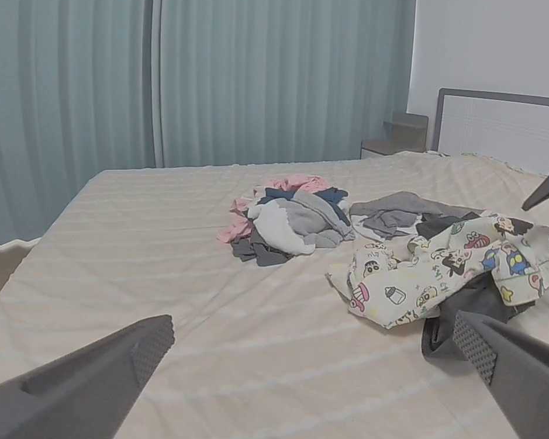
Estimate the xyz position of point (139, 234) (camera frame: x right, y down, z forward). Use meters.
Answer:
(-0.365, 0.048, 0.802)

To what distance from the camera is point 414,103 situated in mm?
1916

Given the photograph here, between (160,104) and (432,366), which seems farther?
(160,104)

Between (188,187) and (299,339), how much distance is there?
0.849m

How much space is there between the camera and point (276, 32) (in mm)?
1489

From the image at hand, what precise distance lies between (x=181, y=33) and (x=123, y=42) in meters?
0.293

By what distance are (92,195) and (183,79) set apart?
756 mm

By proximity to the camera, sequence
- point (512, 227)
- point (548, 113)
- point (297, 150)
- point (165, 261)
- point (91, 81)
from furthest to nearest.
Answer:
1. point (297, 150)
2. point (91, 81)
3. point (548, 113)
4. point (165, 261)
5. point (512, 227)

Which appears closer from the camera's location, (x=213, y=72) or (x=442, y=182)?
(x=442, y=182)

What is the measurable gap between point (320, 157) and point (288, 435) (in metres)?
1.720

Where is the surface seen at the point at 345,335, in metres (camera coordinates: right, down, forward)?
(0.112, 0.194, 0.486)

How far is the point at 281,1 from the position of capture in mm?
1418

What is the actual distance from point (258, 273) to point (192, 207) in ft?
1.415

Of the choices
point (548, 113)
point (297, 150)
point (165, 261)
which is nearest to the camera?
point (165, 261)

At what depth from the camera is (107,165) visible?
1474 mm

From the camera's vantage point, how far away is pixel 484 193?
1007 millimetres

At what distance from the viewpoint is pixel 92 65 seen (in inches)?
49.64

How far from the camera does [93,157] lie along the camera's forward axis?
1453 mm

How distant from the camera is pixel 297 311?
0.544 m

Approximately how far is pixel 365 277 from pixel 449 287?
15.2cm

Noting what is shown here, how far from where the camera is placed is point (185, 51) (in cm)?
137.1

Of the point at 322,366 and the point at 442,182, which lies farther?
the point at 442,182

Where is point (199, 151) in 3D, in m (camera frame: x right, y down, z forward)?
(-0.415, -0.359, 1.608)
